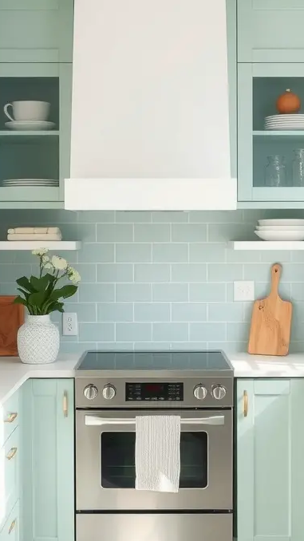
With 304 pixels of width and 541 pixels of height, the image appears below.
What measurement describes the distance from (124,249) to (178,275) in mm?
302

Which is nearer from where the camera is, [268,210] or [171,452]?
[171,452]

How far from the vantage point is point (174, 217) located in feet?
13.6

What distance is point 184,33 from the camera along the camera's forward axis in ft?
11.9

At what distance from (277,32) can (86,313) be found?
5.41ft

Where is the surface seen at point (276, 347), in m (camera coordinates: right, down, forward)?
(0.61, 0.38, 3.98)

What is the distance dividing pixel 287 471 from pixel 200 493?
0.39 m

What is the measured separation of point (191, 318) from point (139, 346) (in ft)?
0.98

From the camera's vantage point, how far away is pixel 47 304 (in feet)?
12.5

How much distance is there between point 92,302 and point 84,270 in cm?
17

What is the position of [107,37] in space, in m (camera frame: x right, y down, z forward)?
(-0.20, -1.03, 3.63)

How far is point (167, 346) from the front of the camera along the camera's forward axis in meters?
4.13

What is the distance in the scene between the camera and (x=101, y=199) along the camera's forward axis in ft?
11.4

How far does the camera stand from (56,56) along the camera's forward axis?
3794mm

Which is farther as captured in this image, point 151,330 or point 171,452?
point 151,330

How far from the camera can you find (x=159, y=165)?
11.8ft

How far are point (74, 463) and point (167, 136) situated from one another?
1487 mm

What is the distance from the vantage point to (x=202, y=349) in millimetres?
4130

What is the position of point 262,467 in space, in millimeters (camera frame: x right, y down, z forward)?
(485, 860, 3567)

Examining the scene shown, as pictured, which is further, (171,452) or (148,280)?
(148,280)

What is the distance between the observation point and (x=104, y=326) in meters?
4.15
